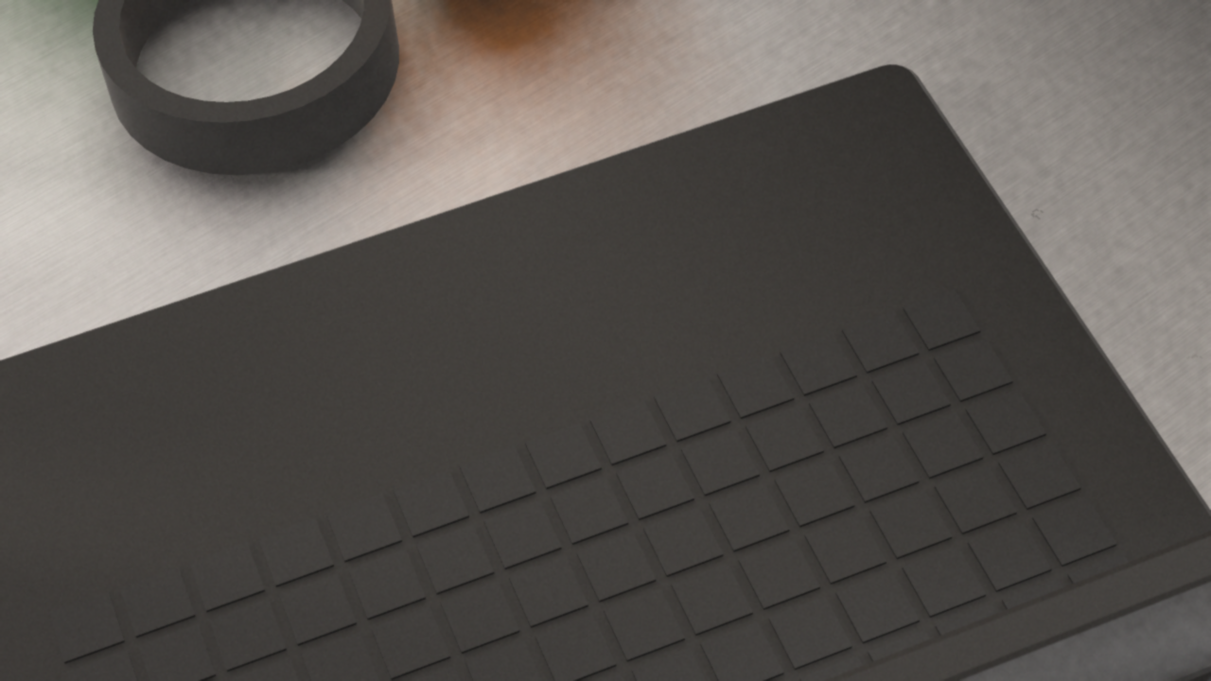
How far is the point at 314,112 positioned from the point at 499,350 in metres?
0.103

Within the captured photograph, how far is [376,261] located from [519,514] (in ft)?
0.323

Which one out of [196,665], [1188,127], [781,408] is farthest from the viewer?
[1188,127]

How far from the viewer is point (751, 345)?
0.651 metres

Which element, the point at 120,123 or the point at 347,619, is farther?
the point at 120,123

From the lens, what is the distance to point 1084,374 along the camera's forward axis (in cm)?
64.1

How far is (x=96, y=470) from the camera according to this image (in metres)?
0.636

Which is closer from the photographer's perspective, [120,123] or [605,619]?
[605,619]

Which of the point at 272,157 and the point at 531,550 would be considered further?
the point at 272,157

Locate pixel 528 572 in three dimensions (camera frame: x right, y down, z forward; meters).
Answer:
(-0.020, 0.061, 0.609)

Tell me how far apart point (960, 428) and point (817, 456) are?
0.040 m

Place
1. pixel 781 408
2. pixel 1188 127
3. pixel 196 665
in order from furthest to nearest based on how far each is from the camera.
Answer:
1. pixel 1188 127
2. pixel 781 408
3. pixel 196 665

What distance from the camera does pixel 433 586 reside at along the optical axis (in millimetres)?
608

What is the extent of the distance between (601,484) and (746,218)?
0.101 meters

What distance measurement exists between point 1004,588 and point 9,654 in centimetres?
25.7

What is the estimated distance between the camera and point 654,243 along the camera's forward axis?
26.57 inches

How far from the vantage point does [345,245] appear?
2.229ft

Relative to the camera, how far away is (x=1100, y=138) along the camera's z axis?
707mm

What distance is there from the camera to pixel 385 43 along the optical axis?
71.7 cm

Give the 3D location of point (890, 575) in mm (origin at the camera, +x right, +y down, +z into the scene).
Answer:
(74, 61, 604)

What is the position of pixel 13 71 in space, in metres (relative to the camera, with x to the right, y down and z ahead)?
(-0.189, -0.086, 0.744)

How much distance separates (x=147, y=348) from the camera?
660 mm

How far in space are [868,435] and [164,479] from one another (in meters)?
0.191
